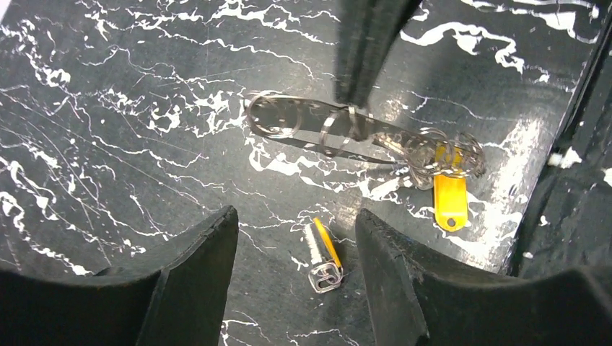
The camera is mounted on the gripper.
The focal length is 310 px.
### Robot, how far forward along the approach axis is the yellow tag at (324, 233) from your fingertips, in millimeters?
42mm

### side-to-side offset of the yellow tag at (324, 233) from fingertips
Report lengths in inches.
0.8in to the right

